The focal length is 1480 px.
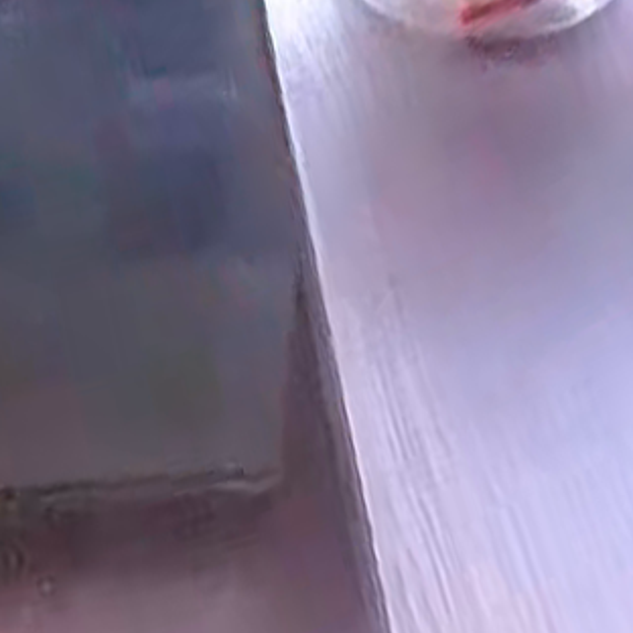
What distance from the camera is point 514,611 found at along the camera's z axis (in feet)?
1.363

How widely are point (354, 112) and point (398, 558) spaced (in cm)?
19.7

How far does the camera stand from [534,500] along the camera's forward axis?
44.5cm

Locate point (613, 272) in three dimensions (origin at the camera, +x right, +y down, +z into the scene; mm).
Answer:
(105, -15, 520)

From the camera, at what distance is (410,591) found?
40.8 centimetres

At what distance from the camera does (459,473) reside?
441mm

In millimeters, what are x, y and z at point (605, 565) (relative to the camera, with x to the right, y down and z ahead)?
(83, 71, 434)

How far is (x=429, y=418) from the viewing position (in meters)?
0.451

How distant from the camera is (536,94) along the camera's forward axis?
573mm

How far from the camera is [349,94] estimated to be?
549mm

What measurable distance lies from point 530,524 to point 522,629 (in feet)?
0.121

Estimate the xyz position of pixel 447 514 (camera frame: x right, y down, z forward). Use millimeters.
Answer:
(37, 56, 428)

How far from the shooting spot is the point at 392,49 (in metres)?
0.559

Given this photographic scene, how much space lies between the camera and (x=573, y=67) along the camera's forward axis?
0.577 m

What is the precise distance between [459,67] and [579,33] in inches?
2.00
